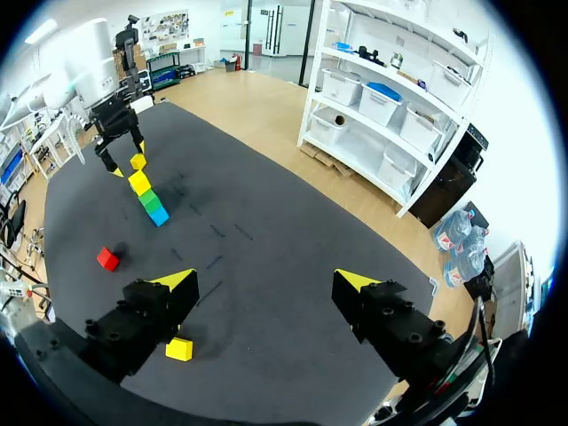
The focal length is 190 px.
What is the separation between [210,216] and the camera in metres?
0.339

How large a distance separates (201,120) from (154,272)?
49.8 centimetres

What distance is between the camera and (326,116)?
4.578ft

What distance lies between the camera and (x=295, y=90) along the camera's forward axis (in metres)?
2.674

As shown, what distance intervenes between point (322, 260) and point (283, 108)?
2297 millimetres

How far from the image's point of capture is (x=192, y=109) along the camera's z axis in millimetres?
2007

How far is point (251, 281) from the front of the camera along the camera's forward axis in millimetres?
275

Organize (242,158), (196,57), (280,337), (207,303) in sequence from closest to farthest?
(280,337) → (207,303) → (242,158) → (196,57)

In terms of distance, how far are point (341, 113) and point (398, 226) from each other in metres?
1.044

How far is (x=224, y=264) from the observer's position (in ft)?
0.943

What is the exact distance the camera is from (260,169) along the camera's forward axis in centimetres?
42.2

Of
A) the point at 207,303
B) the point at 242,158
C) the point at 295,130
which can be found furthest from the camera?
the point at 295,130

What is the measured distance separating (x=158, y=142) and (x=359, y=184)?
1.470m

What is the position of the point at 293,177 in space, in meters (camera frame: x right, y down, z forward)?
(0.046, -0.067, 0.416)

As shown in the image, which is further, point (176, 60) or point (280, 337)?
point (176, 60)

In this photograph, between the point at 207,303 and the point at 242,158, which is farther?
the point at 242,158

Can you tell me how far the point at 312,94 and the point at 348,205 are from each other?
0.904 metres

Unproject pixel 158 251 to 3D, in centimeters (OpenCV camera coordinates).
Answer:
(-20.4, 8.0, 28.4)

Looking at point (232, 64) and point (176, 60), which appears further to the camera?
point (232, 64)

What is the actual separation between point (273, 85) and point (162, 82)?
200.5cm

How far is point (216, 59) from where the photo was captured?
3.156m

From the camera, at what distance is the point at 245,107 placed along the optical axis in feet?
6.842

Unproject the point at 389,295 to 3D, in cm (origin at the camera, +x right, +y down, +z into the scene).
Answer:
(4.8, 3.7, 6.1)
